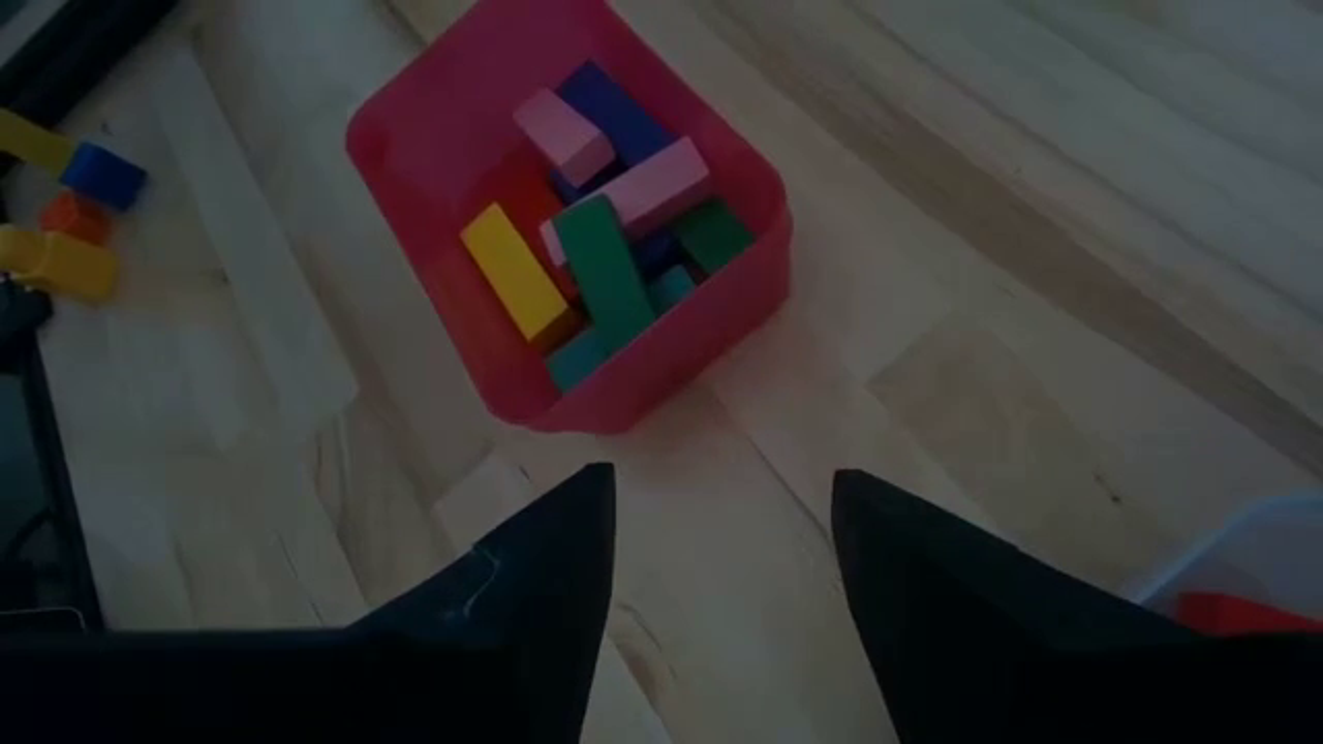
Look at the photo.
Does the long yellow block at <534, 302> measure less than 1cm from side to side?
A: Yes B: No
B: No
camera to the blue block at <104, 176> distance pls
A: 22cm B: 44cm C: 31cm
B: 44cm
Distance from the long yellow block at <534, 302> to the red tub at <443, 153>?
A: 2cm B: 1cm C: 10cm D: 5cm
C: 10cm
